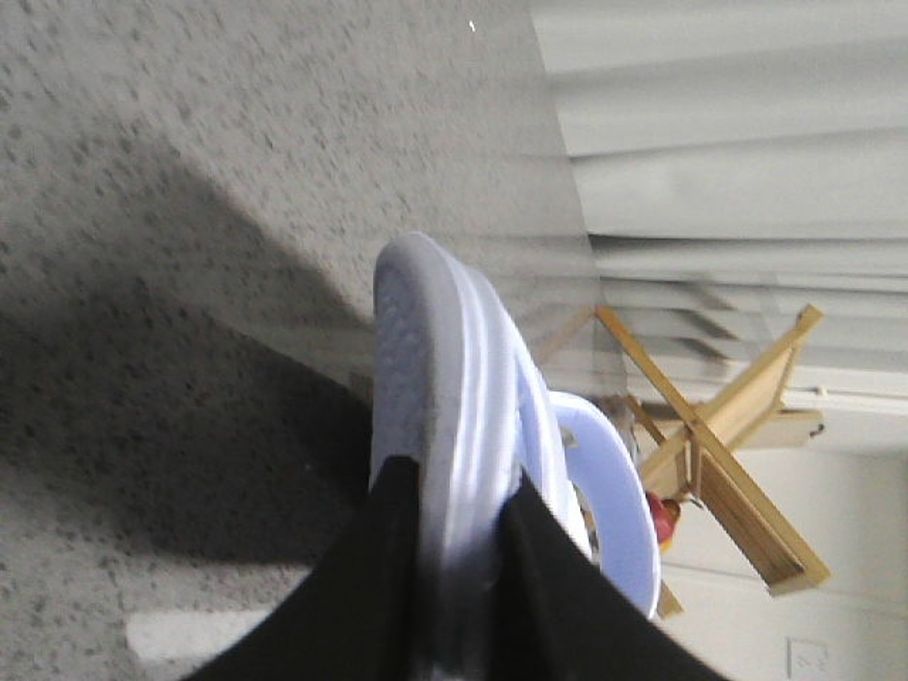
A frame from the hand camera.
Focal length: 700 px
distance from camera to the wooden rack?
35.8 in
